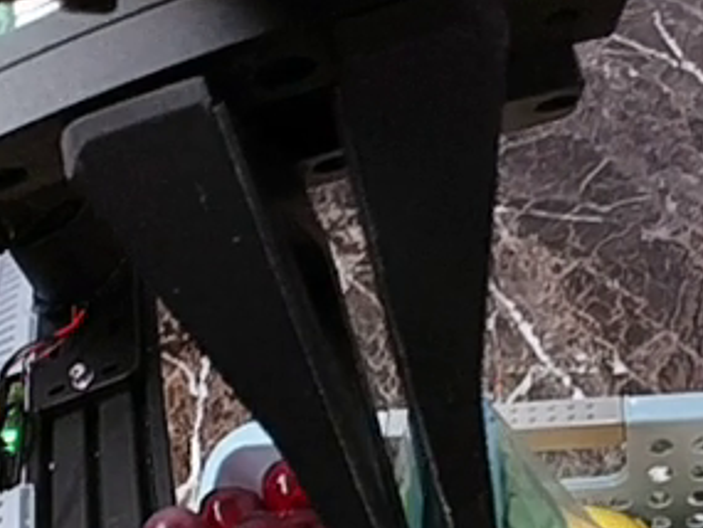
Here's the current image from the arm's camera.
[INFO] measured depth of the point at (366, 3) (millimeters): 92
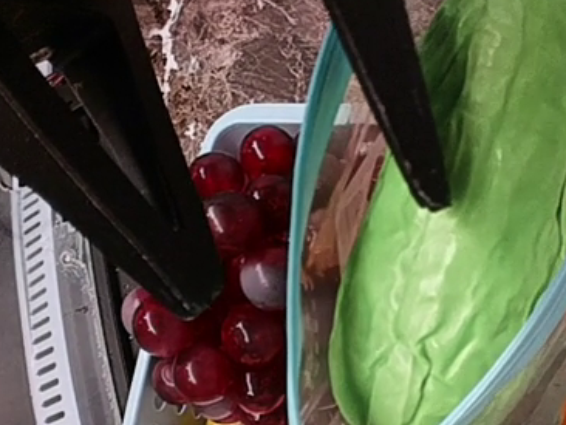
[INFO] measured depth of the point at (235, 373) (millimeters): 167
